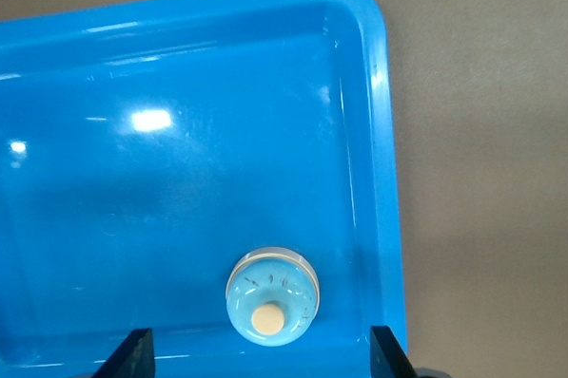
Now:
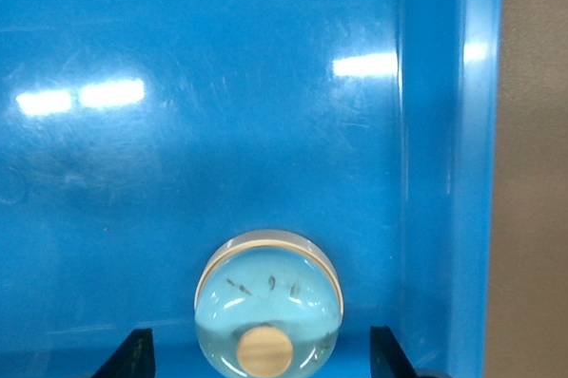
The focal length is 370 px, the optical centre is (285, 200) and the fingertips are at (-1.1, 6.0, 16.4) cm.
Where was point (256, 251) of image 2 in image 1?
[262, 260]
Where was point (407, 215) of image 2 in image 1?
[354, 215]
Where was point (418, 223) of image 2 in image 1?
[360, 221]
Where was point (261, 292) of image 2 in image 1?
[265, 284]
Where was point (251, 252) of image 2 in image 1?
[259, 261]
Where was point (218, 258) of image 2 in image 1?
[240, 265]
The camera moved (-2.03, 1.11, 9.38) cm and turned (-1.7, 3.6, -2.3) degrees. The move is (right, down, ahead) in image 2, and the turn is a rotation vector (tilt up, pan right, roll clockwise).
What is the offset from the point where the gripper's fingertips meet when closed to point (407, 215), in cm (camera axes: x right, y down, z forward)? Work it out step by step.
In image 1: (354, 215)
Lens distortion: small
Corrected for the turn = (354, 215) rotated by (1.7, -3.6, 2.3) degrees = (330, 206)
Shift in x = 330 - 407 = -77 px
Pixels from centre = 330 - 285 = 45 px
Depth = (focal length * move right - pixels from centre * move ahead) / shift = (370 * (-2.03) - 45 * 9.38) / (-77) = (-751.1 - 422.1) / (-77) = -1173.2 / (-77) = 15.2 cm
Right of the camera = (x - centre x) * depth / focal length = (407 - 285) * 15.2 / 370 = 5.0 cm
Down from the camera = (y - centre y) * depth / focal length = (215 - 200) * 15.2 / 370 = 0.6 cm
Offset = (right, down, depth) - fingertips = (5.0, 0.6, 15.2) - (-1.1, 6.0, 16.4) = (6.1, -5.4, -1.2) cm
Between the fingers? no
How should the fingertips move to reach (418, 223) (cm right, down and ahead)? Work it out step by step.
In image 1: (360, 221)
Lens distortion: small
Corrected for the turn = (360, 221) rotated by (1.7, -3.6, 2.3) degrees = (335, 212)
Shift in x = 335 - 418 = -83 px
Pixels from centre = 335 - 285 = 50 px
Depth = (focal length * move right - pixels from centre * move ahead) / shift = (370 * (-2.03) - 50 * 9.38) / (-83) = (-751.1 - 469) / (-83) = -1220.1 / (-83) = 14.7 cm
Right of the camera = (x - centre x) * depth / focal length = (418 - 285) * 14.7 / 370 = 5.3 cm
Down from the camera = (y - centre y) * depth / focal length = (223 - 200) * 14.7 / 370 = 0.9 cm
Offset = (right, down, depth) - fingertips = (5.3, 0.9, 14.7) - (-1.1, 6.0, 16.4) = (6.4, -5.1, -1.7) cm
Between the fingers? no
